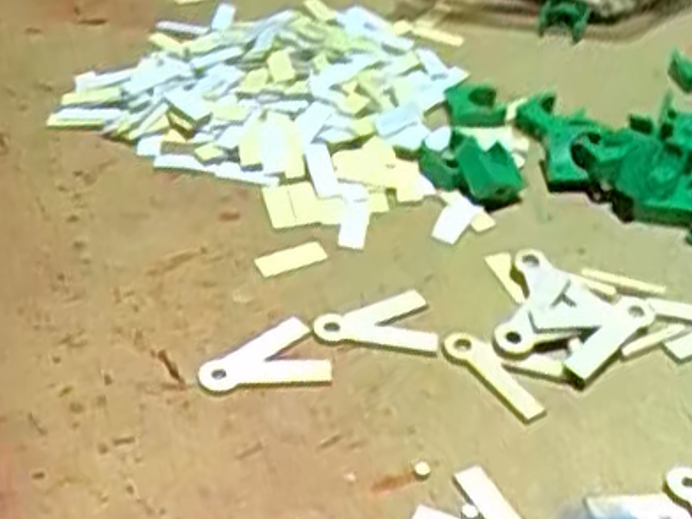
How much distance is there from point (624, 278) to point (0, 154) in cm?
27.3

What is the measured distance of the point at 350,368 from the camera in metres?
0.377

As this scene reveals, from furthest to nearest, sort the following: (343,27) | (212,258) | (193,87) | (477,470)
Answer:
(343,27) → (193,87) → (212,258) → (477,470)

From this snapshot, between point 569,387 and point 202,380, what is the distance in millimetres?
129

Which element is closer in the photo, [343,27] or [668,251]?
[668,251]

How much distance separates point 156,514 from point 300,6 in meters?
0.338

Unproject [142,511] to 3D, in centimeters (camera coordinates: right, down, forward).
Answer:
(-6.3, 7.8, 32.5)

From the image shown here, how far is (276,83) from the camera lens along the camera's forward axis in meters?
0.496

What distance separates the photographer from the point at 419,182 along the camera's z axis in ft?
1.506

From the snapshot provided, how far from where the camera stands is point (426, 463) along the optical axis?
1.127 feet

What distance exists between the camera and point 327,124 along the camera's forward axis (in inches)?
18.49

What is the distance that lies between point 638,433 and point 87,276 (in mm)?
211

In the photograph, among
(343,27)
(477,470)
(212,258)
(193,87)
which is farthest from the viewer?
(343,27)

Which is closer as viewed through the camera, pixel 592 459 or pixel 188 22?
pixel 592 459

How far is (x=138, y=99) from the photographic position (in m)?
0.489

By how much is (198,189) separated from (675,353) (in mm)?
206

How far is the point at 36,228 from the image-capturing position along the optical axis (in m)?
0.433

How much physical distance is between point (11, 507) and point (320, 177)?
0.646 feet

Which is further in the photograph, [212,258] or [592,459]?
[212,258]

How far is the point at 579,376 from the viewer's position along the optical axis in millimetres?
374

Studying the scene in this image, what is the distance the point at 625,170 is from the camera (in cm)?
43.8

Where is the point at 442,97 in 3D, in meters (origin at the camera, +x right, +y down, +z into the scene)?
(0.046, -0.078, 0.511)

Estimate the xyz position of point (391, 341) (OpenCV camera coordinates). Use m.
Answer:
(0.017, 0.030, 0.388)
